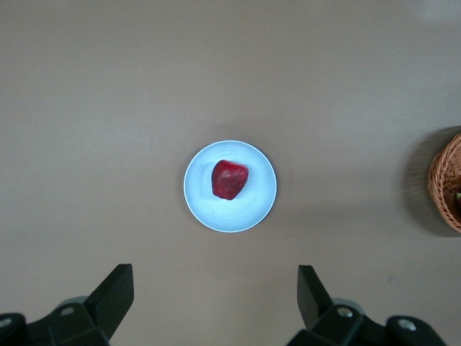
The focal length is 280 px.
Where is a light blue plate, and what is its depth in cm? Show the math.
Position in the image: (235, 215)
Edge pixels: (184, 186), (276, 186)
Span in pixels = 276 - 184 = 92 px
True span ≈ 19.9 cm
Depth = focal length * true span / span in pixels = 280 * 19.9 / 92 = 60.6 cm
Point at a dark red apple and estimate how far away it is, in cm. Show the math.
Position in the image: (229, 176)
Edge pixels: (224, 198), (233, 162)
Span in pixels = sqrt((233 - 224)^2 + (198 - 162)^2) = 37 px
True span ≈ 7.6 cm
Depth = focal length * true span / span in pixels = 280 * 7.6 / 37 = 57.5 cm
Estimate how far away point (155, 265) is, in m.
0.640
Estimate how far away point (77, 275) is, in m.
0.641
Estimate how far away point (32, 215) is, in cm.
62.7
